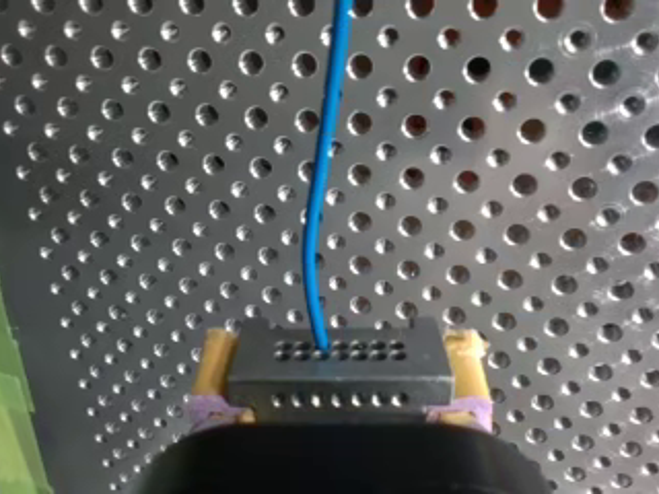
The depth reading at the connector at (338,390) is 4.3 inches.
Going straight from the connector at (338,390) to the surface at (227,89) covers 6.3 inches.
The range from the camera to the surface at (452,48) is 8.2 inches.
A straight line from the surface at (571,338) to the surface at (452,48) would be 5.0 inches long.
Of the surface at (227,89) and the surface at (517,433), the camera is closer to the surface at (227,89).
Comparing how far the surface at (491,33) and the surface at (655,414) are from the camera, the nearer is the surface at (491,33).
